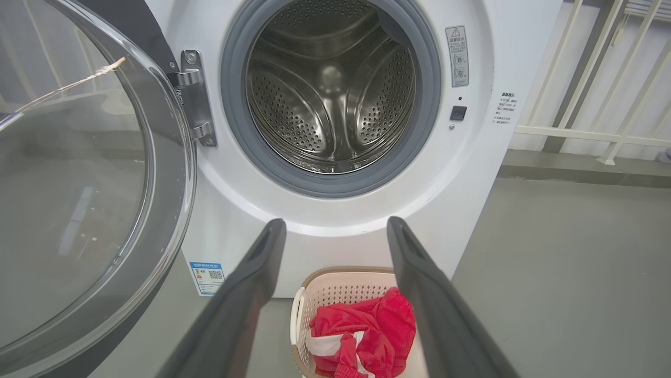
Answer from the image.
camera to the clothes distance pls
39.7 cm, roughly.
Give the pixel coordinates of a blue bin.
I can't find the blue bin in this picture.
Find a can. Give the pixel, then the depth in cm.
This photo doesn't show any can.
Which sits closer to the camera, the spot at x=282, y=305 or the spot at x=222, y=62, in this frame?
The spot at x=222, y=62, I think.
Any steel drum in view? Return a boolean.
True
